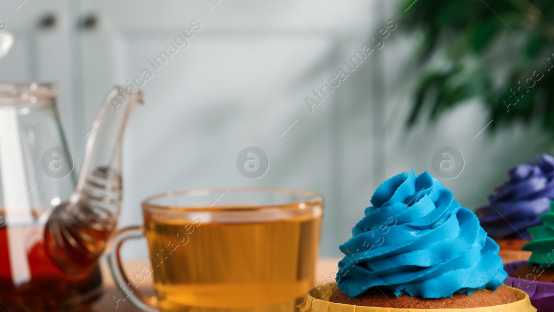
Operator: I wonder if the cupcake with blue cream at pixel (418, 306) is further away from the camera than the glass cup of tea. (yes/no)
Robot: No.
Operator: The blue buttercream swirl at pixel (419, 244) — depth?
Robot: Roughly 40.7 cm.
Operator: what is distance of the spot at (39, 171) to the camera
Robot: About 52.8 cm from the camera.
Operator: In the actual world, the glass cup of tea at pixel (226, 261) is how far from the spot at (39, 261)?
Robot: Around 8.7 cm.
